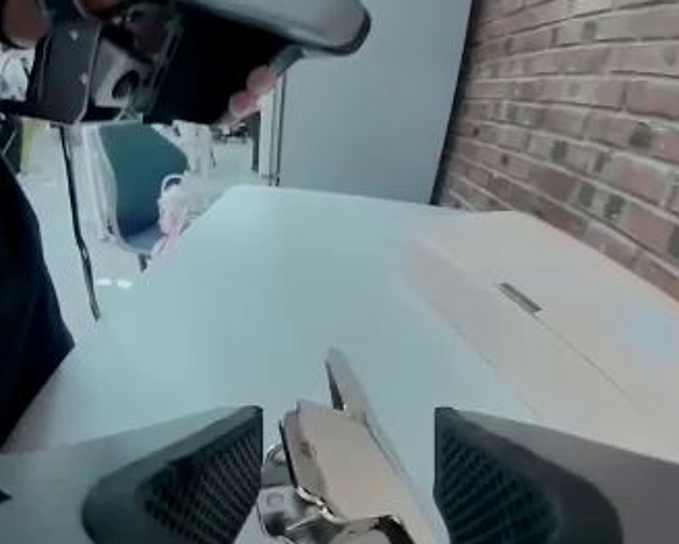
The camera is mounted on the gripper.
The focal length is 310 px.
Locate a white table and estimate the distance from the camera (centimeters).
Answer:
(274, 263), 34cm
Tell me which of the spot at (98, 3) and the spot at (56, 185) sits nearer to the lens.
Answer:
the spot at (98, 3)
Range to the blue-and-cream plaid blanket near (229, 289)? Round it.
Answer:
I don't see any blue-and-cream plaid blanket in this image.
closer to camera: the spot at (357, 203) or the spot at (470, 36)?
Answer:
the spot at (357, 203)
